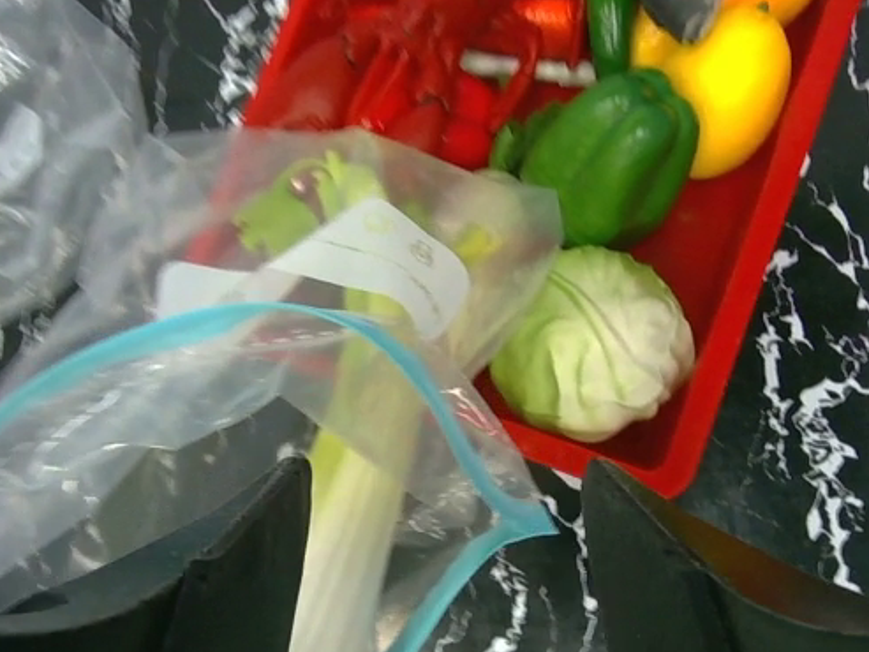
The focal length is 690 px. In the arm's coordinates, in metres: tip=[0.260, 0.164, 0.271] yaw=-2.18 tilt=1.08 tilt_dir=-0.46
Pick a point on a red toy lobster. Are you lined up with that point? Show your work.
Red toy lobster: pixel (388, 78)
Going straight down, the gripper lands at: (573, 501)
Gap right in the picture ~ -0.077 m
Gap up in the picture ~ 0.217 m
Picture right, in the arm's axes = (cos(yaw), sin(yaw)) = (cos(-2.18), sin(-2.18)) = (-0.572, -0.820)
Picture up, in the arm's axes = (-sin(yaw), cos(yaw)) = (0.820, -0.572)
Move = gap right * picture right + gap up * picture up = -0.077 * (-0.572, -0.820) + 0.217 * (0.820, -0.572) = (0.222, -0.061) m
Target = tip + move = (0.260, 0.164) + (0.222, -0.061) = (0.482, 0.103) m
Length of the move = sqrt(0.222**2 + (-0.061)**2) = 0.230 m
Lined up (within 0.02 m)? 0.230 >= 0.02, so no
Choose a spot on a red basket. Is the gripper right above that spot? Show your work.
Red basket: pixel (714, 245)
Going straight down, the gripper lands at: (573, 501)
Gap right in the picture ~ 0.085 m
Gap up in the picture ~ 0.141 m
Picture right, in the arm's axes = (cos(yaw), sin(yaw)) = (cos(-2.18), sin(-2.18)) = (-0.572, -0.820)
Picture up, in the arm's axes = (-sin(yaw), cos(yaw)) = (0.820, -0.572)
Move = gap right * picture right + gap up * picture up = 0.085 * (-0.572, -0.820) + 0.141 * (0.820, -0.572) = (0.067, -0.150) m
Target = tip + move = (0.260, 0.164) + (0.067, -0.150) = (0.327, 0.014) m
Length of the move = sqrt(0.067**2 + (-0.150)**2) = 0.164 m
Lined up (within 0.02 m)? 0.164 >= 0.02, so no
